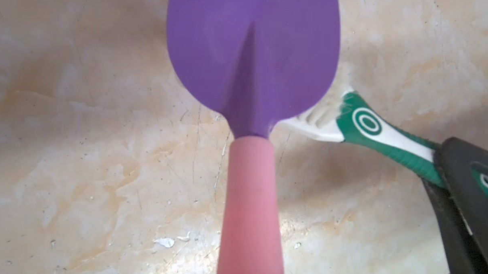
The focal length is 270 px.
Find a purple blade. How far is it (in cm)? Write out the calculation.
Position in the image: (252, 26)
Edges: (167, 27), (339, 27)
Span in the image = 339 - 167 = 172 px
Physical span ≈ 7.3 cm
Distance from the camera = focal length * physical span / span in the image = 270 * 7.3 / 172 = 11.5 cm
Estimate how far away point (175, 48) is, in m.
0.115
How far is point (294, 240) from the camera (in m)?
0.271
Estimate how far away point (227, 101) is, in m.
0.116
